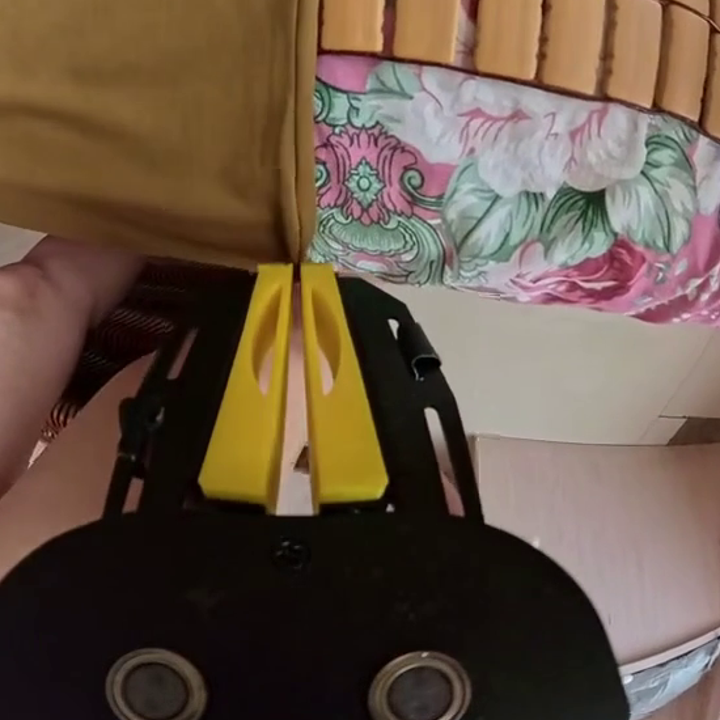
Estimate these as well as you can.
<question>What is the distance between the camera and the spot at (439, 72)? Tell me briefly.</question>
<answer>The z-distance from the camera to the spot at (439, 72) is 10.6 centimetres.</answer>
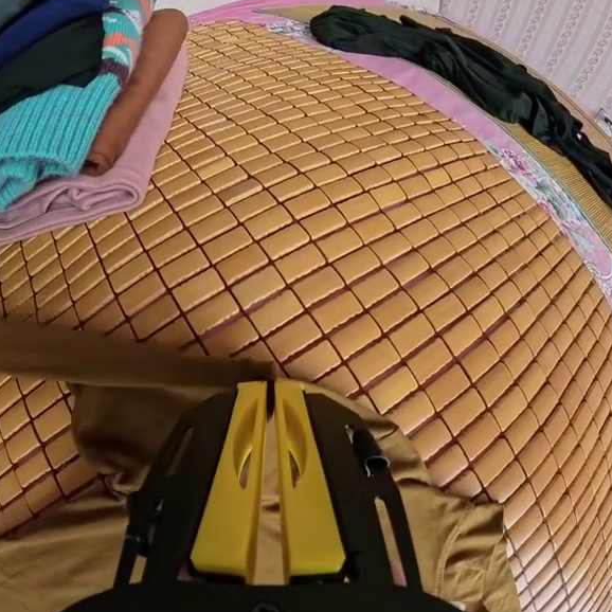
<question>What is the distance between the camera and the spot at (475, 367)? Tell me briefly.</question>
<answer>The z-distance from the camera to the spot at (475, 367) is 30.4 centimetres.</answer>
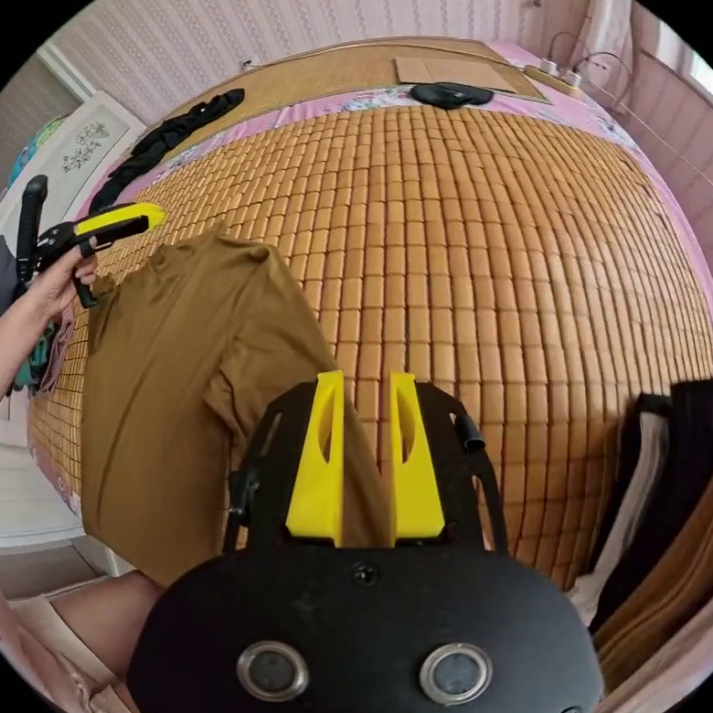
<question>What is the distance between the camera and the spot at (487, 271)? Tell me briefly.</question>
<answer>The z-distance from the camera to the spot at (487, 271) is 28.2 centimetres.</answer>
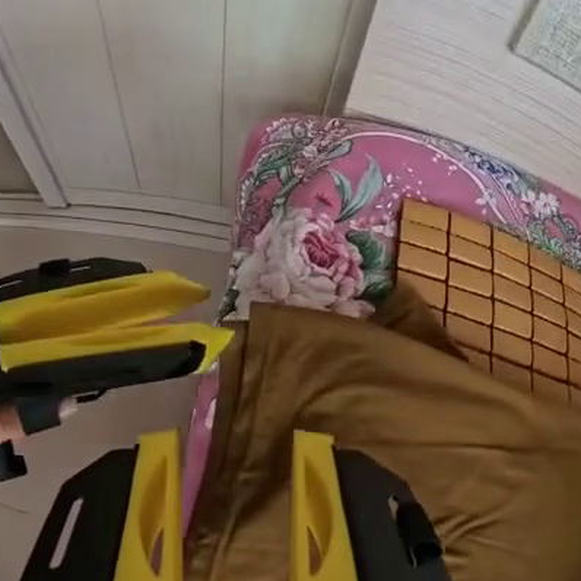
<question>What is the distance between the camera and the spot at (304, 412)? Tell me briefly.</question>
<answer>The z-distance from the camera to the spot at (304, 412) is 24.7 centimetres.</answer>
